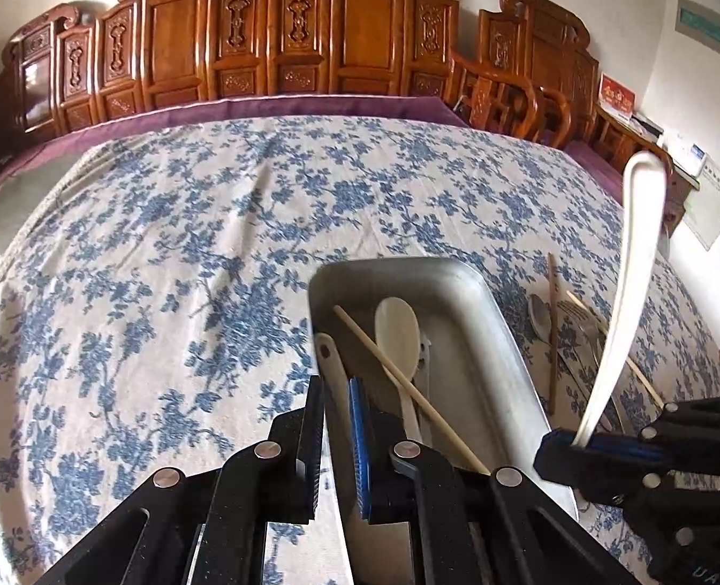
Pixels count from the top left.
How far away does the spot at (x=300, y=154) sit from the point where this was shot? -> About 0.425 m from the camera.
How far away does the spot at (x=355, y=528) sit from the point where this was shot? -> About 0.153 m from the camera.
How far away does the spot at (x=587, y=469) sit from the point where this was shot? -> About 0.086 m from the camera.
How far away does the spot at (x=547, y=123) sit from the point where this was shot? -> About 0.784 m from the camera.
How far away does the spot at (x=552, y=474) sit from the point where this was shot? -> About 0.097 m from the camera.
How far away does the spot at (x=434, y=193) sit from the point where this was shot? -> About 0.392 m from the camera.
